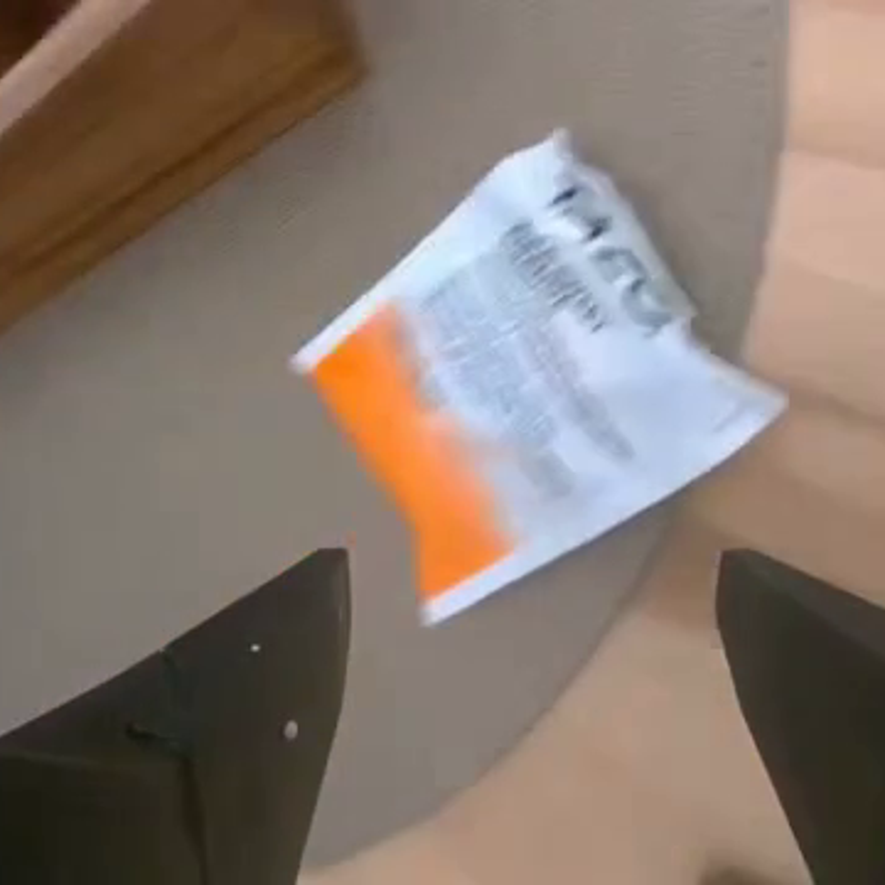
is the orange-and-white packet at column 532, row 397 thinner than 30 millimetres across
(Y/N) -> N
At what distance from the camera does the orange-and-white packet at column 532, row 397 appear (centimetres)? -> roughly 14.7 centimetres
